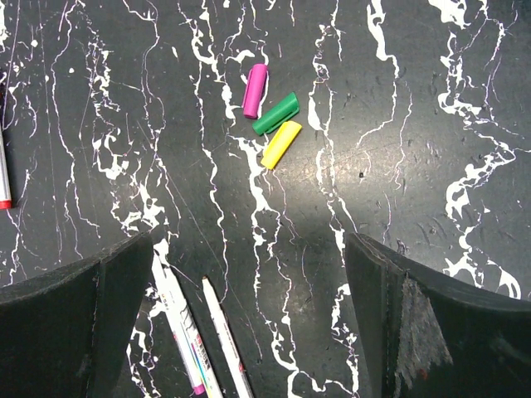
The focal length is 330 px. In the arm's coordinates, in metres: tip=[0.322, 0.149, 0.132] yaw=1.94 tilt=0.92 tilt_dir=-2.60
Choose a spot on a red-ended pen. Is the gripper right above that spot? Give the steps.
Red-ended pen: at (4, 183)
Going straight down, the gripper lands at: (284, 225)
Error right in the picture: about -0.263 m
Error up in the picture: about 0.038 m
Picture right, in the arm's axes = (cos(yaw), sin(yaw)) = (cos(1.94), sin(1.94)) = (-0.361, 0.933)
Picture up, in the arm's axes = (-sin(yaw), cos(yaw)) = (-0.933, -0.361)
Move = error right * picture right + error up * picture up = -0.263 * (-0.361, 0.933) + 0.038 * (-0.933, -0.361) = (0.059, -0.259) m
New position = tip + move = (0.322, 0.149) + (0.059, -0.259) = (0.381, -0.110) m
Length of the move = sqrt(0.059^2 + (-0.259)^2) = 0.266 m
Lined up (within 0.02 m)? 0.266 >= 0.02, so no
